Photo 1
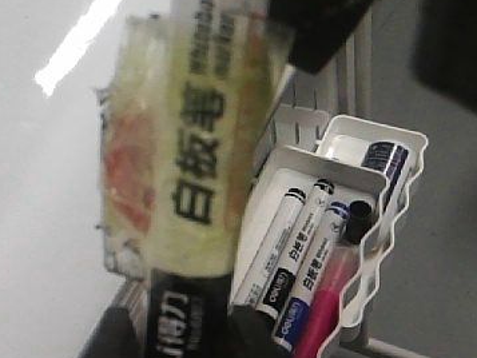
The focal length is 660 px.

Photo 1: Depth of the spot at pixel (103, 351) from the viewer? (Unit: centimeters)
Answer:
Its depth is about 9.3cm.
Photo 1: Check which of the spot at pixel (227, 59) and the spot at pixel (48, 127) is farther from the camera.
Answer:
My answer is the spot at pixel (48, 127).
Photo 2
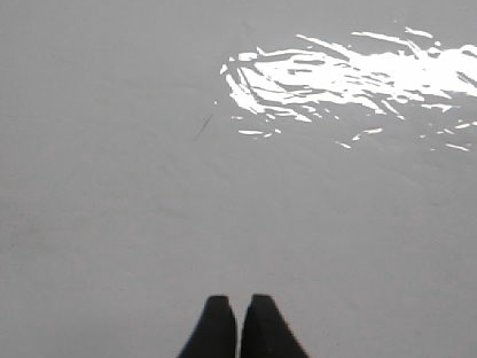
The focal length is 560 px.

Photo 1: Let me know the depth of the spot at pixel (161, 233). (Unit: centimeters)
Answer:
The depth is 9.5cm.
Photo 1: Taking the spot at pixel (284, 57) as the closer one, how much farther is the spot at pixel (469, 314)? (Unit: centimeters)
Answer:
109.9cm.
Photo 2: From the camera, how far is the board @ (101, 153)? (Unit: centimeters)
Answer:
27.5cm or so.
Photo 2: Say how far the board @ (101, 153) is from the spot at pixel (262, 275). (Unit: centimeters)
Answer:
Straight line: 9.7cm.
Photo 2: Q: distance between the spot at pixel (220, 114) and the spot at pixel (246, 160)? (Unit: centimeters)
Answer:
Approximately 2.8cm.
